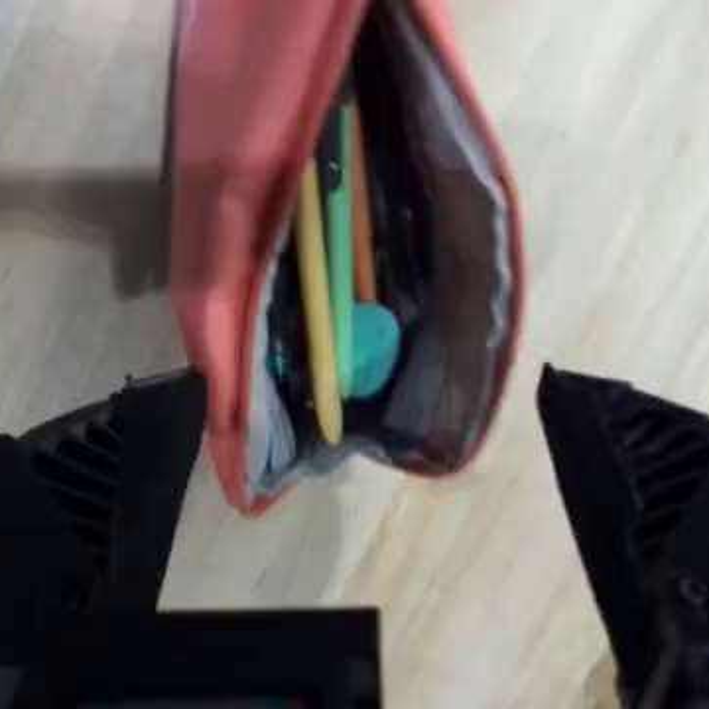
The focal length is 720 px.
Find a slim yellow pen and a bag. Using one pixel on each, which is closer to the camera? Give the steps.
Slim yellow pen: at (310, 235), depth ≈ 26.0 cm
Bag: at (270, 52), depth ≈ 21.4 cm
Comparison: 21.4 < 26.0
Answer: bag
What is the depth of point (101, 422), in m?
0.152
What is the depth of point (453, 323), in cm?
26.2
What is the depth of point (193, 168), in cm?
23.9
